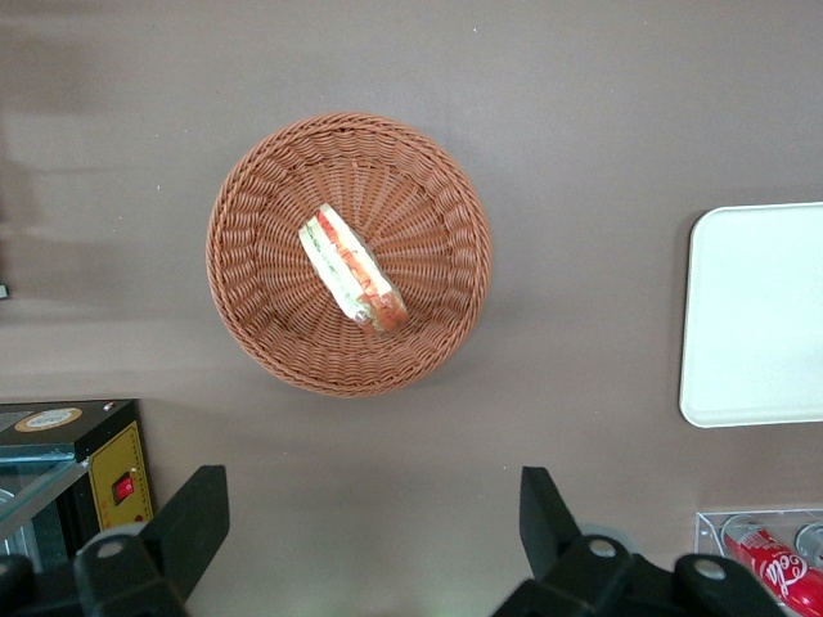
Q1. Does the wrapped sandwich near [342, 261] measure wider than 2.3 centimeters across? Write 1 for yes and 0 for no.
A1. 1

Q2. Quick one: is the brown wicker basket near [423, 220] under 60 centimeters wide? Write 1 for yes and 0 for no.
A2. 1

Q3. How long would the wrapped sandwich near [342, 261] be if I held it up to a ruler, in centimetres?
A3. 13.0

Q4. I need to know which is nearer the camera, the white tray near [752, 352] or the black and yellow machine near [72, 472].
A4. black and yellow machine

